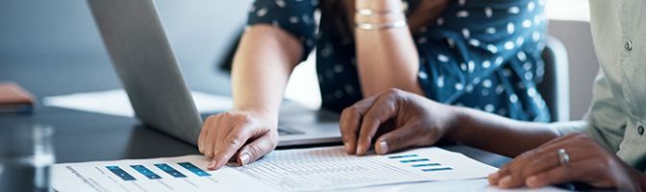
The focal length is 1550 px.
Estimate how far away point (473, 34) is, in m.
2.024
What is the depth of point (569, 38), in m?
2.913
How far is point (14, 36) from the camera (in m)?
2.359
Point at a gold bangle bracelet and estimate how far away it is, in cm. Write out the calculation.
Pixel: (381, 25)
Edges: (357, 27), (407, 24)
Apparent span = sqrt((407 - 357)^2 + (27 - 24)^2) = 50 px
Physical span ≈ 6.5 cm
Distance = focal length * physical span / apparent span = 1550 * 6.5 / 50 = 201.5 cm
